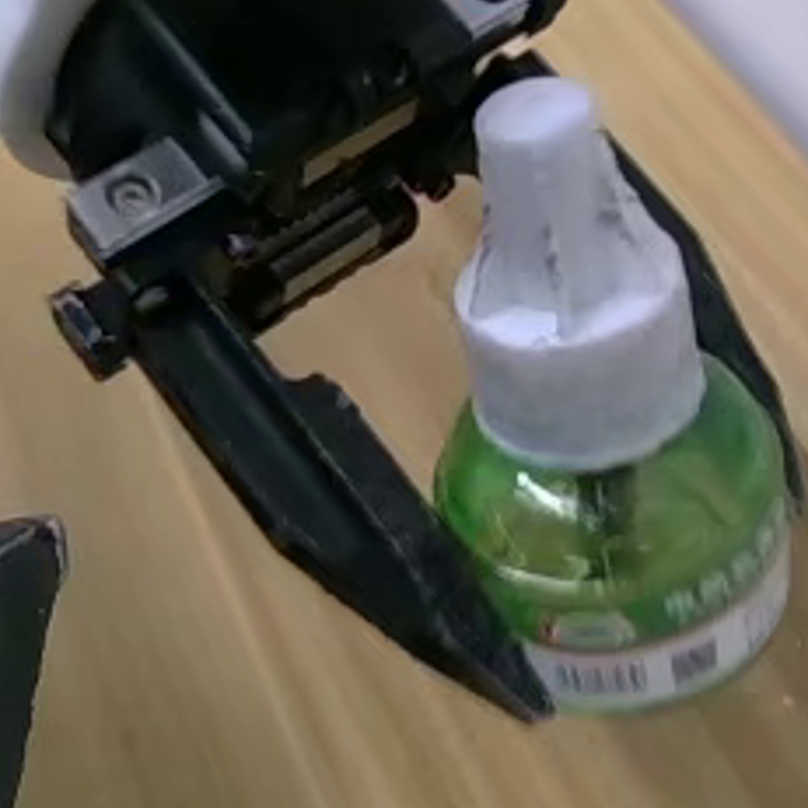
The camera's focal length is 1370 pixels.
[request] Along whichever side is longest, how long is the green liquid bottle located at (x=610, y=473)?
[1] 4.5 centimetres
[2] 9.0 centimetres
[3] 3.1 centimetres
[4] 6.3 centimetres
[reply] [4]
